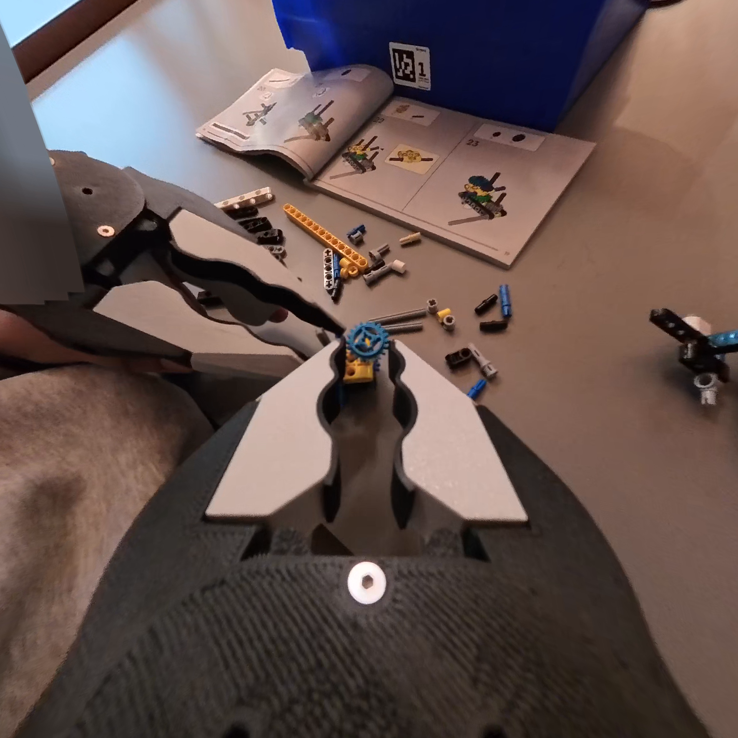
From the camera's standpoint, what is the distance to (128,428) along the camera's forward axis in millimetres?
158

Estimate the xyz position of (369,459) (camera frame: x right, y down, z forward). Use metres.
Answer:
(0.000, 0.053, 0.183)

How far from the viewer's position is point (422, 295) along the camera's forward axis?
21.8cm

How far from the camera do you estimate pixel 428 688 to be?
1.57 inches

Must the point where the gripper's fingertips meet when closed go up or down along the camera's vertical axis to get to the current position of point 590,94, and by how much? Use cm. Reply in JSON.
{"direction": "up", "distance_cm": 21.4}

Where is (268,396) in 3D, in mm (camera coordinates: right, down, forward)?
(-31, 8, 96)

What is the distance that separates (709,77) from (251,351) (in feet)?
1.299

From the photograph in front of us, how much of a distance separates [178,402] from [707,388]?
27.8cm

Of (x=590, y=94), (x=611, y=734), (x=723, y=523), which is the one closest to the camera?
(x=611, y=734)

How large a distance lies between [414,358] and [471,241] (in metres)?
0.147

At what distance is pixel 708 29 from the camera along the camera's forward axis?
25.8cm

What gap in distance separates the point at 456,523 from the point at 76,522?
6.94 inches

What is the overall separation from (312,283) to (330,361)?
5.67 inches

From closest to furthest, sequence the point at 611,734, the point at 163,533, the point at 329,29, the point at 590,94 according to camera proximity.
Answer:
the point at 611,734 → the point at 163,533 → the point at 590,94 → the point at 329,29

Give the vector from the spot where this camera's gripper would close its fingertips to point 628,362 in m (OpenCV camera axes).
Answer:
(0.147, 0.011, 0.023)

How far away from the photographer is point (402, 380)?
104mm

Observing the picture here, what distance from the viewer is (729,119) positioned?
0.222 m

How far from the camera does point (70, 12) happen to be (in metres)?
0.506

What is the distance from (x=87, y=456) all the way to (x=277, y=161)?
294mm

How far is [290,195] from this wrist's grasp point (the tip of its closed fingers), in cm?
20.6

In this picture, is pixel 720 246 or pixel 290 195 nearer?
pixel 720 246

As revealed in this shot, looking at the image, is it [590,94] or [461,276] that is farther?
[590,94]

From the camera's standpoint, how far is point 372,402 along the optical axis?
7.69 inches

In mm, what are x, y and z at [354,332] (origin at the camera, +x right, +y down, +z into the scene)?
(-7, -18, 154)

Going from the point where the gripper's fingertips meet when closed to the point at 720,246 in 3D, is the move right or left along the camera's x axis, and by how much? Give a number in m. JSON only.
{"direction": "right", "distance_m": 0.215}

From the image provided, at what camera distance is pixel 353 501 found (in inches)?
6.92

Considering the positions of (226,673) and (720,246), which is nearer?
(226,673)
